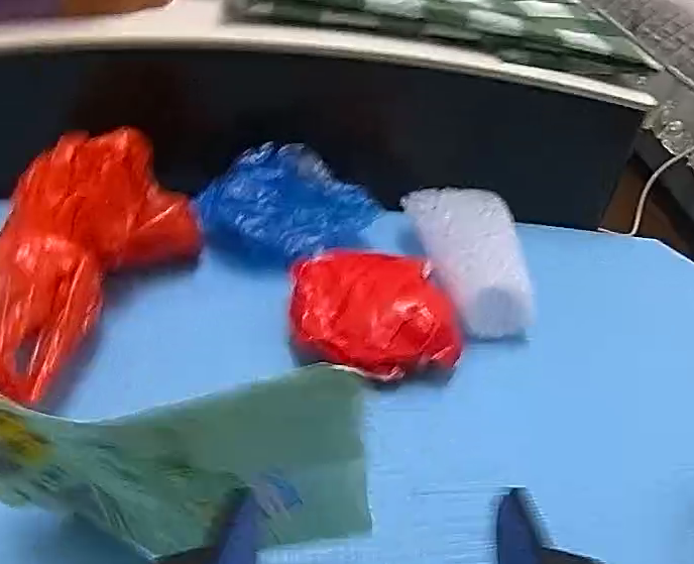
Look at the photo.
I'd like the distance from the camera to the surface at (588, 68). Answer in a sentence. That's 0.337 m.
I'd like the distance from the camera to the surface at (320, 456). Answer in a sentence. That's 0.145 m.
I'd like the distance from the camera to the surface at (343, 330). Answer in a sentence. That's 0.265 m.
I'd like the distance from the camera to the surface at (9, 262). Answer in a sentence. That's 0.220 m.
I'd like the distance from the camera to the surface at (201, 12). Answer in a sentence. That's 0.326 m.
